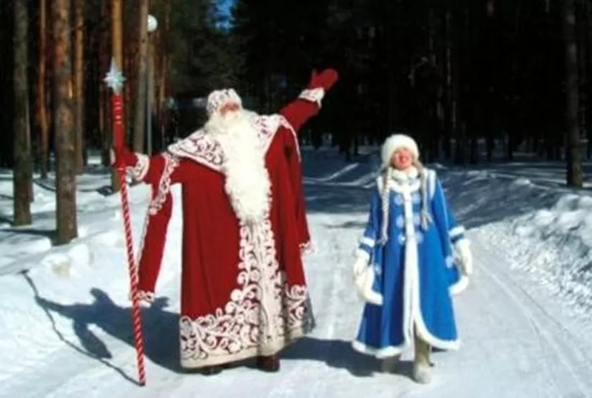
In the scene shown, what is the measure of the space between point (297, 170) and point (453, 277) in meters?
1.56

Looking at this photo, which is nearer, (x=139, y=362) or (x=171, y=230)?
(x=139, y=362)

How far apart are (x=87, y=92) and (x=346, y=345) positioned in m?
50.7

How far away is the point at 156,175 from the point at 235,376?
1609 millimetres

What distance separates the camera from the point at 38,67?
112 ft

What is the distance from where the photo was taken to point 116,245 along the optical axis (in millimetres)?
12367

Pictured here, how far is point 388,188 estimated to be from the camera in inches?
263

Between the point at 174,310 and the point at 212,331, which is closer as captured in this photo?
the point at 212,331

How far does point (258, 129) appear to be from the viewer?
7203mm

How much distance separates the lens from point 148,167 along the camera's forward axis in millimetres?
6824

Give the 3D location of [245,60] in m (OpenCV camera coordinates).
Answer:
(-3.57, -9.77, 65.69)

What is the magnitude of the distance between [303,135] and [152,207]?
69.5m

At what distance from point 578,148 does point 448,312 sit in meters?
15.2

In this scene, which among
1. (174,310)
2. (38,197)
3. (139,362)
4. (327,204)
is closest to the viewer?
(139,362)

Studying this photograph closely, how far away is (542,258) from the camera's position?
39.4 ft

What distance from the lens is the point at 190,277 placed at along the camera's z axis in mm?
6953

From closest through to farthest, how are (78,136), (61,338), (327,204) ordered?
(61,338), (327,204), (78,136)

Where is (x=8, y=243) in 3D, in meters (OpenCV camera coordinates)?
(-4.61, 0.71, 14.96)

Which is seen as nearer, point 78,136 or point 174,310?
point 174,310

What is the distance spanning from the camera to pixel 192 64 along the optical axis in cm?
7500

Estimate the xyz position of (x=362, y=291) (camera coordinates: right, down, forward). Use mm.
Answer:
(469, 653, 6609)

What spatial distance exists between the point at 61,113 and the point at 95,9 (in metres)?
31.3

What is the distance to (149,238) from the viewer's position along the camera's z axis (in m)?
7.08
